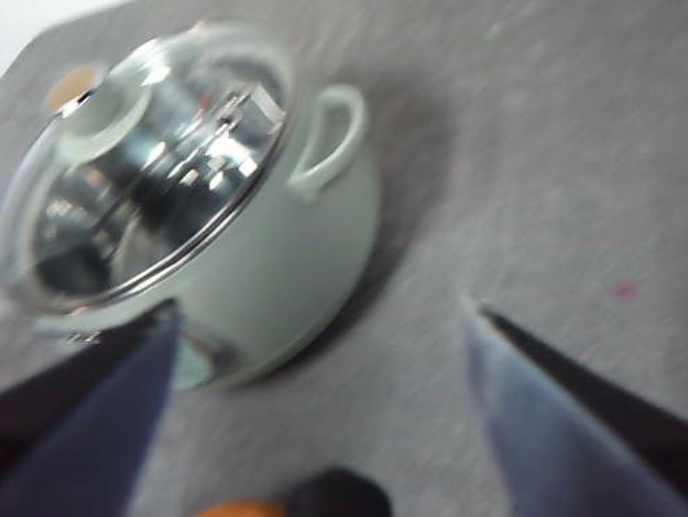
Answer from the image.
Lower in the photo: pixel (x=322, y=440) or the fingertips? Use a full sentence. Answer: In the photo, pixel (x=322, y=440) appears lower than the fingertips.
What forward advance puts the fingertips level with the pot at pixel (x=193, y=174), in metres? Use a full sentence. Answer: The forward distance from the fingertips along the gripper's axis to the pot is 0.353 meters.
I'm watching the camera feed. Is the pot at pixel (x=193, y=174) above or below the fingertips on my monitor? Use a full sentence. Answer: The pot at pixel (x=193, y=174) appears above the fingertips in the 2D image.
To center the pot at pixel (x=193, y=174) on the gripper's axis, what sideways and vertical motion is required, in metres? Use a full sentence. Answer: Move the gripper 0.110 meters to the left and 0.094 meters down.
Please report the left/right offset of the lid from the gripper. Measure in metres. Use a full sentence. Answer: I need to move sideways to line up with the lid, and the move is 0.137 meters to the left.
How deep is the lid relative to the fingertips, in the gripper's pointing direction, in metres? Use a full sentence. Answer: To be level with the lid, the gripper must still advance 0.345 meters.
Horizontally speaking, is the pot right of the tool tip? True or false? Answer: false
